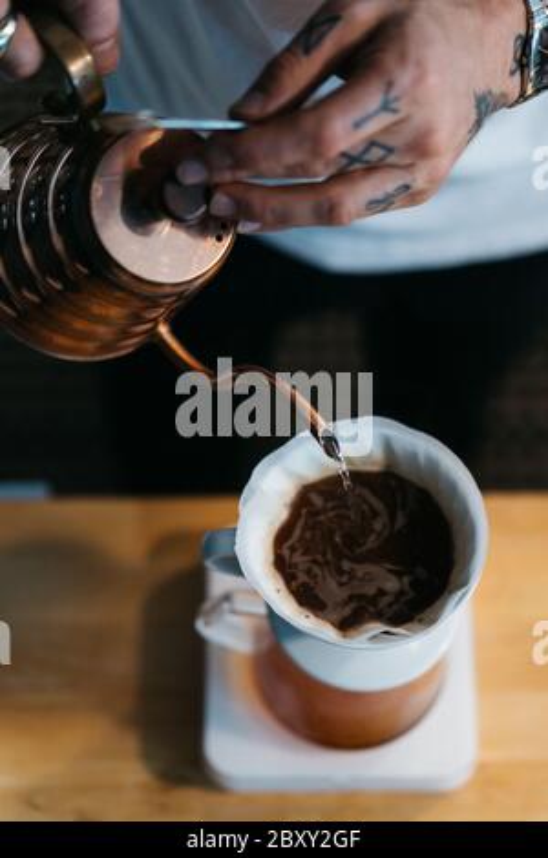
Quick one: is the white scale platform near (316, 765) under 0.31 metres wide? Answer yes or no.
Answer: yes
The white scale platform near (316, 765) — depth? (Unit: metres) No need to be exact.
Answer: 0.90
